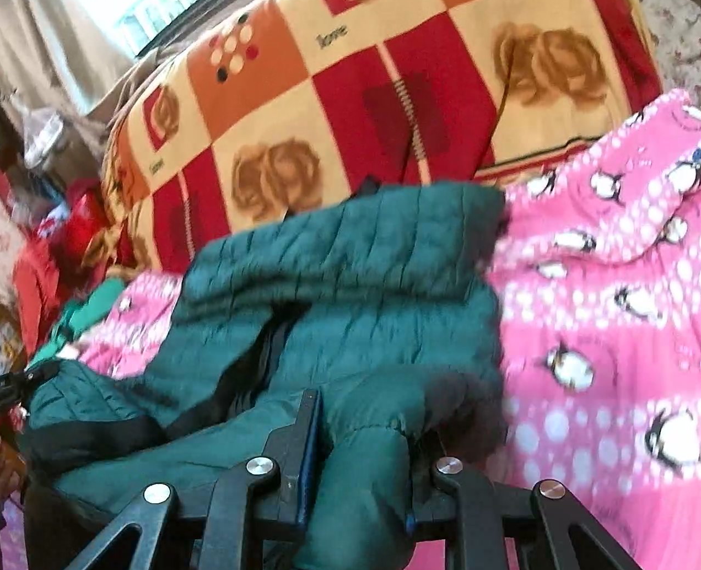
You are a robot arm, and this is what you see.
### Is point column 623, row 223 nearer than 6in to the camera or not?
nope

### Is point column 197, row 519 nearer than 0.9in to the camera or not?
nope

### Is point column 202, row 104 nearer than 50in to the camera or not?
yep

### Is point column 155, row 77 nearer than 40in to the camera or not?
yep

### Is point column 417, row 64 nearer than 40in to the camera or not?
yep

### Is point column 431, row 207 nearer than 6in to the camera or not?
nope

